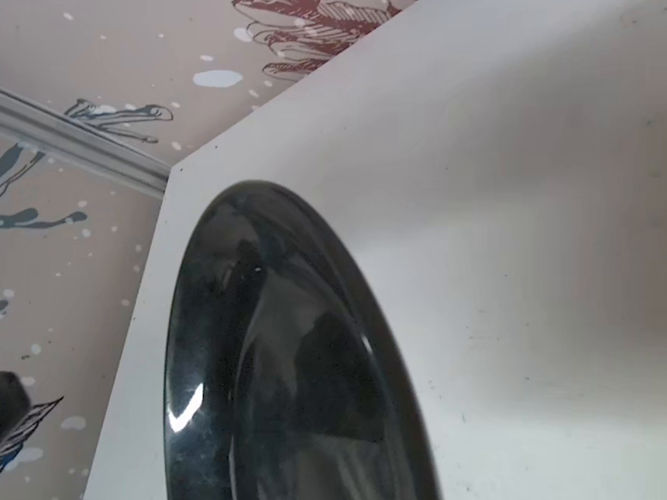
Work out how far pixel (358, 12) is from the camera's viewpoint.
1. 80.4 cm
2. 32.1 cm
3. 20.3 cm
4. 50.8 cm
4
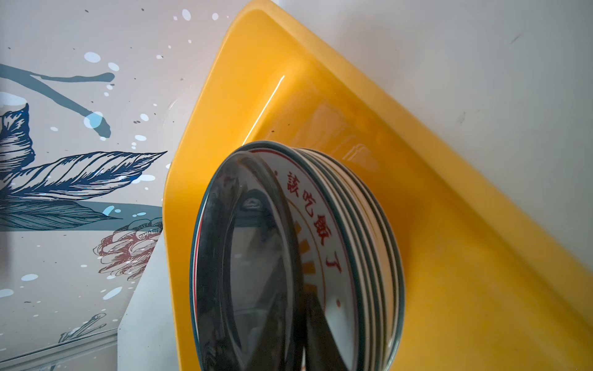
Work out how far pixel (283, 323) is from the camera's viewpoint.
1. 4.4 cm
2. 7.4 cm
2
